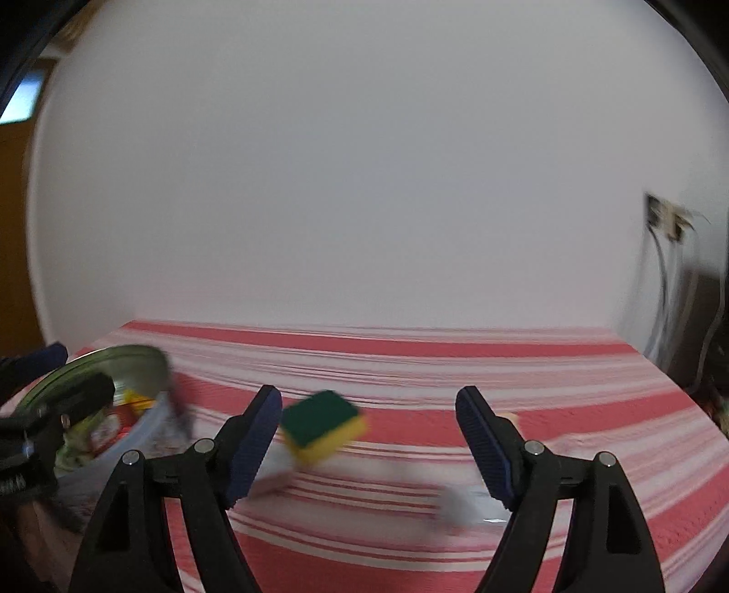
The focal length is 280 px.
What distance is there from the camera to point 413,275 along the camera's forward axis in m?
0.441

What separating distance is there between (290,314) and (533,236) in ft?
1.466

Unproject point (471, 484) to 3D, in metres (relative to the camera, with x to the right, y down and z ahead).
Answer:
(0.096, 0.145, 0.193)

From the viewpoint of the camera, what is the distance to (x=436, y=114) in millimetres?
337

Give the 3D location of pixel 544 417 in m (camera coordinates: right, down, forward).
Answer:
(0.211, 0.119, 0.254)

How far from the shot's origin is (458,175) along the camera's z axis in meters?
0.372

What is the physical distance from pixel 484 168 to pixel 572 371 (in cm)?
33.9

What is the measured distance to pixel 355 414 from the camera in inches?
10.05

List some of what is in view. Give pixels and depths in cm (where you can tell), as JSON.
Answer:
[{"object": "sponge", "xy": [323, 426], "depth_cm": 24.2}, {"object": "wall socket", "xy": [667, 219]}]

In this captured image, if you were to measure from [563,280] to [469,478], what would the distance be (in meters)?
0.397

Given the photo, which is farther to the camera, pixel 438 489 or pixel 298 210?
pixel 298 210

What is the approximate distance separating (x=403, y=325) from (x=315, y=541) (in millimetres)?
371

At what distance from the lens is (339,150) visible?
37.7 cm

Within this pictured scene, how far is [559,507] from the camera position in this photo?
0.145m

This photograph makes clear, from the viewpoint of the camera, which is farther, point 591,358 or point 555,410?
point 591,358

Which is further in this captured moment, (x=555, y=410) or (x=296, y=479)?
(x=555, y=410)

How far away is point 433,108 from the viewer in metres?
0.333

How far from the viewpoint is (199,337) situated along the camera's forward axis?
512 mm
